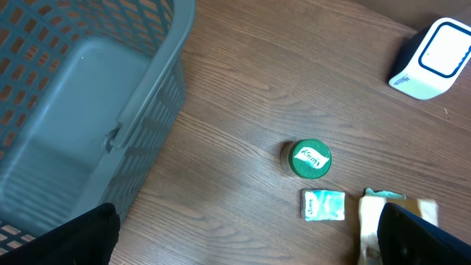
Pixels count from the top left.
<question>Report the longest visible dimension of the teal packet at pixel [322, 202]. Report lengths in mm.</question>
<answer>Around 77 mm long.</answer>
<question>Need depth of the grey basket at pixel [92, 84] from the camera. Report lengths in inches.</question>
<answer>Estimated at 17.5 in.</answer>
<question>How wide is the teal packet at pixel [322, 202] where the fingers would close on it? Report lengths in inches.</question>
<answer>About 2.1 in across.</answer>
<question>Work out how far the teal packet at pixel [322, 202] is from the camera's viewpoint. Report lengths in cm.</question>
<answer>Depth: 43.5 cm.</answer>
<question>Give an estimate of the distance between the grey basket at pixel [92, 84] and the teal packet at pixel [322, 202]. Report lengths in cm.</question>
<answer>Around 48.1 cm.</answer>
